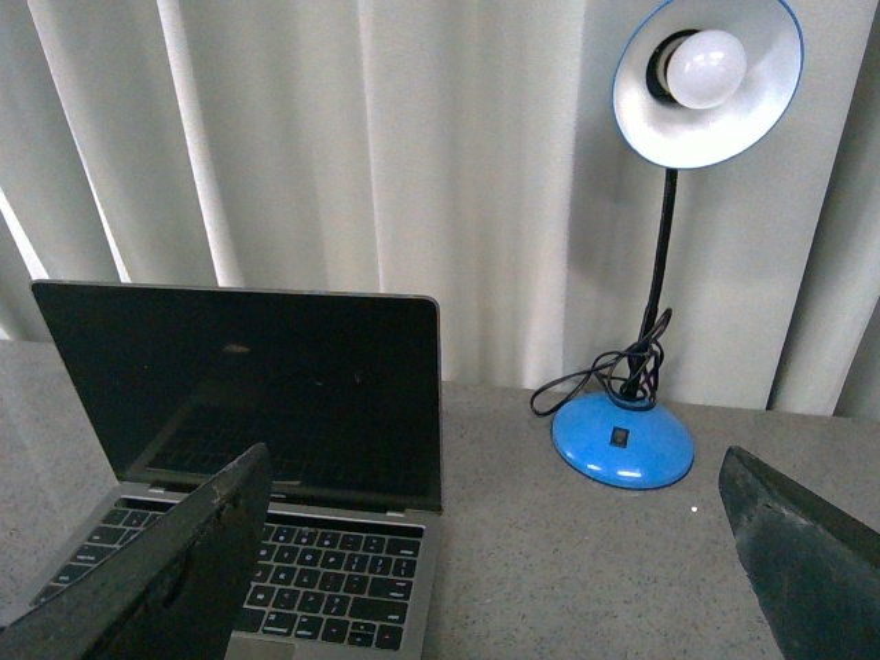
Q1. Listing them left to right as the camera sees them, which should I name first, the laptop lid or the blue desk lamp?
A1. the laptop lid

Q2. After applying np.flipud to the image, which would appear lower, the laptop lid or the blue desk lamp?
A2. the blue desk lamp

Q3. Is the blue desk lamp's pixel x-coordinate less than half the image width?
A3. no

